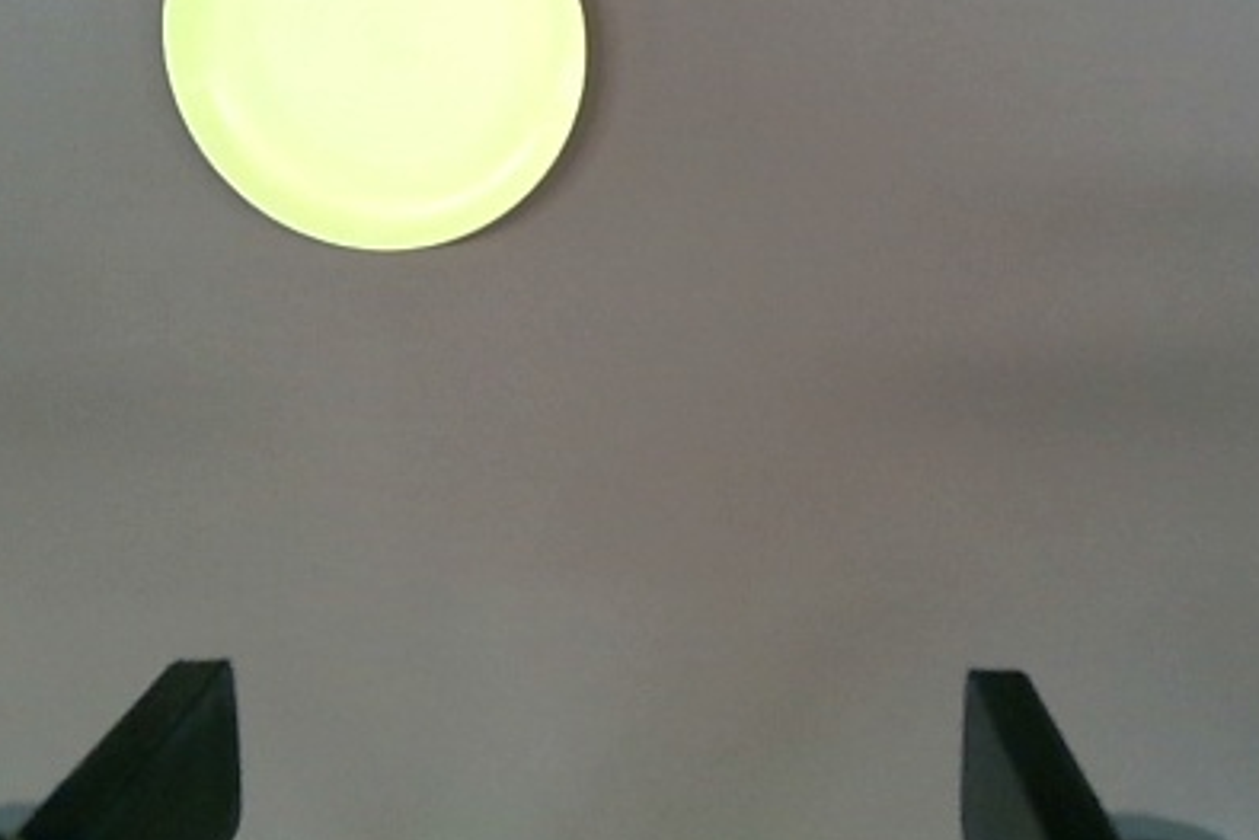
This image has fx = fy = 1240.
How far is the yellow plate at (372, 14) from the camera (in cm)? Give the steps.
Actual span ≈ 18.4 cm
Edges: (164, 39), (583, 39)
Span in pixels = 583 − 164 = 419 px
Depth = focal length × actual span / span in pixels = 1240 × 18.4 / 419 = 54.5 cm
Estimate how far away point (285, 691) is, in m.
0.65
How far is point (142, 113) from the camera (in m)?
0.57
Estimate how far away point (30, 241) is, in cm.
58.1
